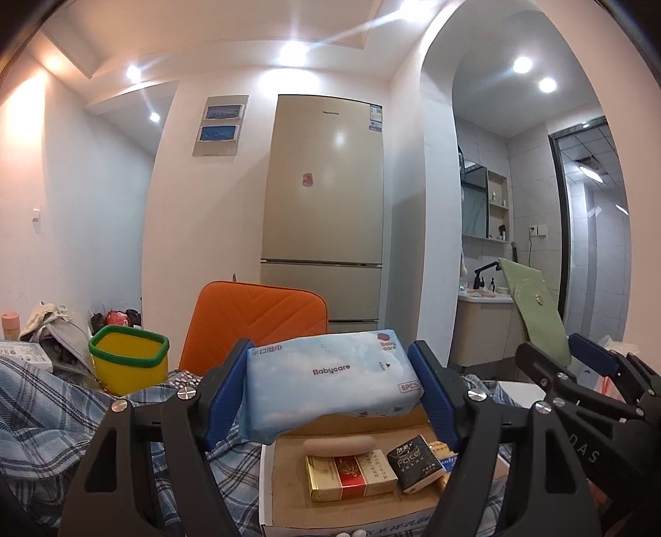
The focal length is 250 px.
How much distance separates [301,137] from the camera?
1026 millimetres

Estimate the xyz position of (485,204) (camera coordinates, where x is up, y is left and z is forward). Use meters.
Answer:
(0.578, -1.267, 1.728)

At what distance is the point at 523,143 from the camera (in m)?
1.563

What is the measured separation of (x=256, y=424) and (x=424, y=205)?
1.340m

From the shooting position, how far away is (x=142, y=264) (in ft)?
4.624

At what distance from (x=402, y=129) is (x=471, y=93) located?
0.767m

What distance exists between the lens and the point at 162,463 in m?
0.153

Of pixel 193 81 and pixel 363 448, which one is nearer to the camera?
pixel 363 448

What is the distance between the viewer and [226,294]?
1.869 feet

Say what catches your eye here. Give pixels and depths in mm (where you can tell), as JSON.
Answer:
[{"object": "orange cushion", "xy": [252, 326], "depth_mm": 537}, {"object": "fridge", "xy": [326, 206], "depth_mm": 1060}, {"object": "gold-and-red carton", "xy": [351, 474], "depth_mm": 201}, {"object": "green pouch", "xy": [533, 305], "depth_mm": 148}, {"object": "black Face pack", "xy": [415, 462], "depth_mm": 209}, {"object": "cardboard box", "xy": [285, 512]}]

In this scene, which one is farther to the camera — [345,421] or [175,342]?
[175,342]

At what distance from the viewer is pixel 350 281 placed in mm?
1091

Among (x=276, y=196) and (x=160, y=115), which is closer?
(x=276, y=196)

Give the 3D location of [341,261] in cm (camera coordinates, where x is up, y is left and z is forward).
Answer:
(6.2, -5.3, 108.1)

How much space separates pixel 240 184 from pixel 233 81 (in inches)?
35.82

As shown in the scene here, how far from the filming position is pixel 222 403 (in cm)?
7.2

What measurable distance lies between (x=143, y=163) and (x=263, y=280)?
10.070ft

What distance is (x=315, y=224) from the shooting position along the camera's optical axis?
1.058m
